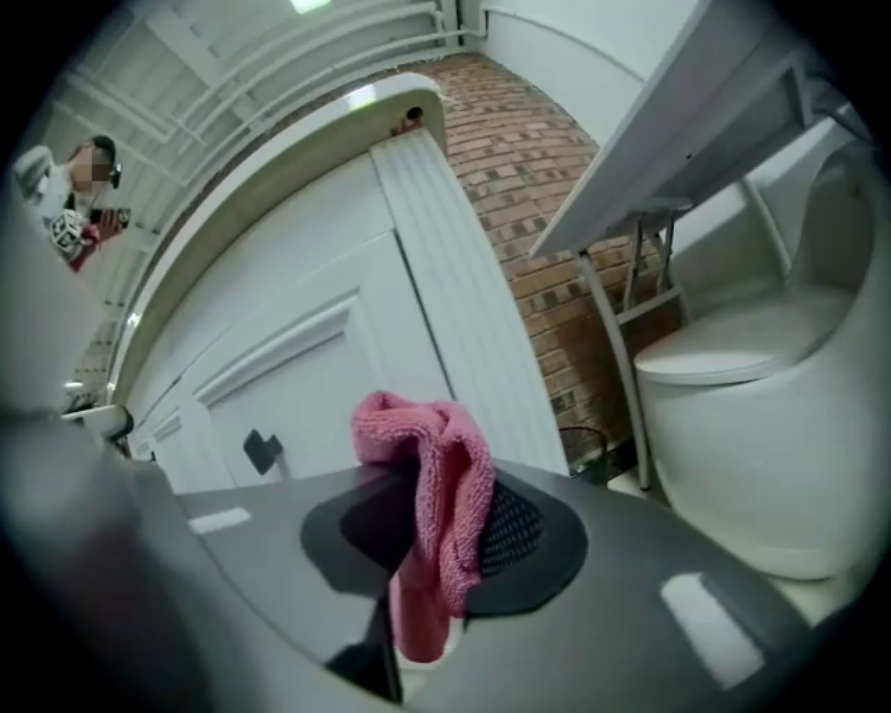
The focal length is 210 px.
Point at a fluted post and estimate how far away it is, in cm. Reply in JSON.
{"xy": [460, 279], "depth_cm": 11.6}
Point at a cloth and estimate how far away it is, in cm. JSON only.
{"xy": [435, 515], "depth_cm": 7.5}
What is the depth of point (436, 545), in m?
0.074
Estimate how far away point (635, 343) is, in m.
0.547
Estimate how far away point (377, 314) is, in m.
0.119
